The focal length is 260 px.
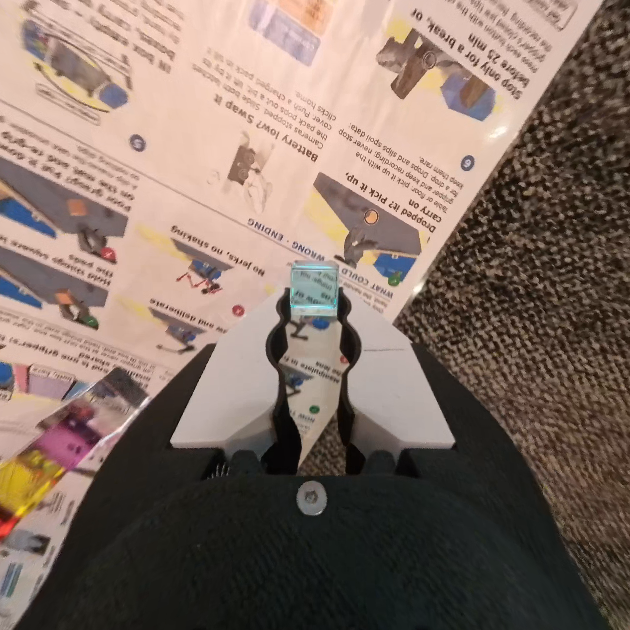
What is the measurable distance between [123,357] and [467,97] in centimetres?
28.1

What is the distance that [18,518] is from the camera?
12.7 cm

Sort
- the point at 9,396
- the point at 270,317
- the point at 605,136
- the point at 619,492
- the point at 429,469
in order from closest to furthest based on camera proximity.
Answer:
the point at 429,469, the point at 270,317, the point at 605,136, the point at 9,396, the point at 619,492

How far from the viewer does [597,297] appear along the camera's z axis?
19.8 centimetres

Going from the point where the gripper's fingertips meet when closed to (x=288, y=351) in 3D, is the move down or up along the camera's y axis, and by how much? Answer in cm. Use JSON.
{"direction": "down", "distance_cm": 4.1}

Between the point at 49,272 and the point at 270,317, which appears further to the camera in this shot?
the point at 49,272

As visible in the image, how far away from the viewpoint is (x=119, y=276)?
0.577 feet

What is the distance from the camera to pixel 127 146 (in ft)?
0.497

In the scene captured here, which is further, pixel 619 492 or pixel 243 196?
pixel 619 492

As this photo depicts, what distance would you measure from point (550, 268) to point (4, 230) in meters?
0.361

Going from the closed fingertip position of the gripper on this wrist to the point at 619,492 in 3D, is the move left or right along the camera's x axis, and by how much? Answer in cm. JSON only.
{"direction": "right", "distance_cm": 31.3}

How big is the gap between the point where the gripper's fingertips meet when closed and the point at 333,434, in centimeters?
14.2

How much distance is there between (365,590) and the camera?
0.040 metres

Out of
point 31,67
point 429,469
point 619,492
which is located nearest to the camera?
point 429,469

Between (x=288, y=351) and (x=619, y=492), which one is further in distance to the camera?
(x=619, y=492)

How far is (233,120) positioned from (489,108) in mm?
148

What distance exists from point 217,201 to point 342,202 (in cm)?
7.8

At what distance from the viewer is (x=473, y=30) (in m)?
0.141

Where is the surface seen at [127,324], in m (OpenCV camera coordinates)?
(-0.133, 0.007, 0.187)

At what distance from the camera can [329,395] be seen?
0.708ft

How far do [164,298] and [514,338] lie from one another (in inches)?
10.31

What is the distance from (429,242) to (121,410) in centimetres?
24.4

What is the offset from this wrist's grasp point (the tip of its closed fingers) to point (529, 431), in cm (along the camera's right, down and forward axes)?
(19.4, 11.9, 8.6)

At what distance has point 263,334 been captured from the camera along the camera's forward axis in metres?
0.099

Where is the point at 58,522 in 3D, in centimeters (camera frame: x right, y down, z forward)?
(-23.7, 19.2, 24.4)

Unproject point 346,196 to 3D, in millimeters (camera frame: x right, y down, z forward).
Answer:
(20, -74, 166)

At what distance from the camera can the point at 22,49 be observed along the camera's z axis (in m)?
0.135
